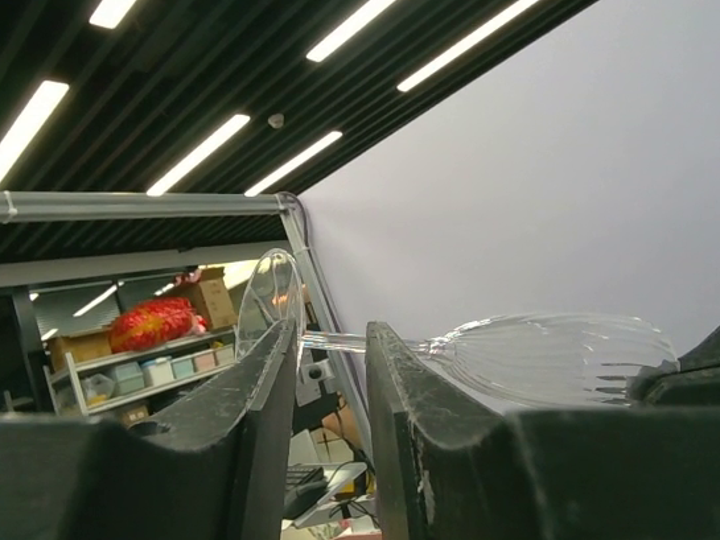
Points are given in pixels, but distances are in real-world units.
Input: How far off is the spot at pixel (x=198, y=396) from the spot at pixel (x=98, y=114)? Roughly is fine.
Output: 2.75m
Input: Who's closer to the camera, the spot at pixel (x=587, y=371) or the spot at pixel (x=529, y=446)?
Output: the spot at pixel (x=529, y=446)
Input: Depth to the spot at pixel (x=286, y=170), please. Roughly is fine.
Output: 3.88m
Input: In terms of depth, which comes first from the camera: the spot at pixel (x=445, y=236) or the spot at pixel (x=198, y=396)?
Output: the spot at pixel (x=198, y=396)
